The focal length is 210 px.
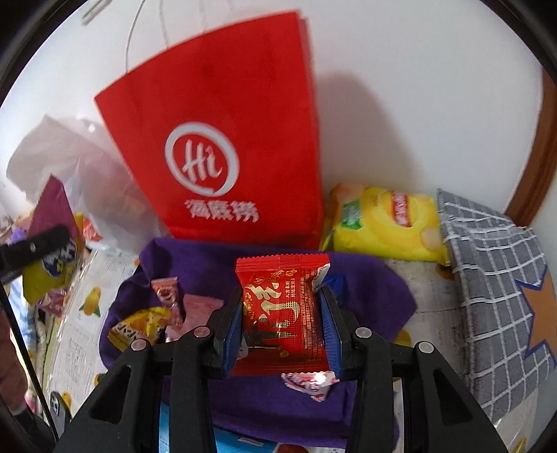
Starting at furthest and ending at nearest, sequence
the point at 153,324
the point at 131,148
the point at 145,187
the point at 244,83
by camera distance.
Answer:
the point at 145,187, the point at 153,324, the point at 131,148, the point at 244,83

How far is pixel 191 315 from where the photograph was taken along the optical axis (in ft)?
0.713

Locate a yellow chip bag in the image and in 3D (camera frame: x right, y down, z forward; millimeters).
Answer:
(386, 222), at (131, -18, 248)

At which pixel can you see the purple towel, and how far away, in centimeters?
[365,289], 21.9 centimeters

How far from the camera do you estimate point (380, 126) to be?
24.6 cm

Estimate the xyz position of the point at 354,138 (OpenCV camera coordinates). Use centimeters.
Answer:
(10.2, -13.8, 26.8)

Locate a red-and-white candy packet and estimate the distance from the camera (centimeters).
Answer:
(313, 382), 14.5 centimeters

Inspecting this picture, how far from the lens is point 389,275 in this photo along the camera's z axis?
0.214 m

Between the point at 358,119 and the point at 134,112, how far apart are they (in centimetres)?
26.9

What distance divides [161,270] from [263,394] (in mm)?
224

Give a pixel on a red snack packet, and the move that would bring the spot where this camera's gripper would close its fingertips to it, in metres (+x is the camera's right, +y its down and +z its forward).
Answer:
(282, 313), offset (-0.001, -0.001, -0.035)

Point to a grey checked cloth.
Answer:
(494, 285)

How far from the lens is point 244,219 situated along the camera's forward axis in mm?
235

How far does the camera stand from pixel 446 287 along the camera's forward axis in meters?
0.217

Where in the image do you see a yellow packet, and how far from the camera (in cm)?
(139,326), 19.3 cm

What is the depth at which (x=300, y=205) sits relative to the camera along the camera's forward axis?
204 millimetres

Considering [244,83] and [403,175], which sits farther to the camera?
[403,175]

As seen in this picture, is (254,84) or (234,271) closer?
(254,84)

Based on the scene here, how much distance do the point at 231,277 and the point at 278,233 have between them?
0.089 metres

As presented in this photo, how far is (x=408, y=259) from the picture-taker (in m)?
0.245

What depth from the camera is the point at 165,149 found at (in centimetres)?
18.0

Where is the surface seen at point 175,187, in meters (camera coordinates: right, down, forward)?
(-0.124, -0.056, 0.221)

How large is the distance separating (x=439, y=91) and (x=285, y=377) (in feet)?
1.275
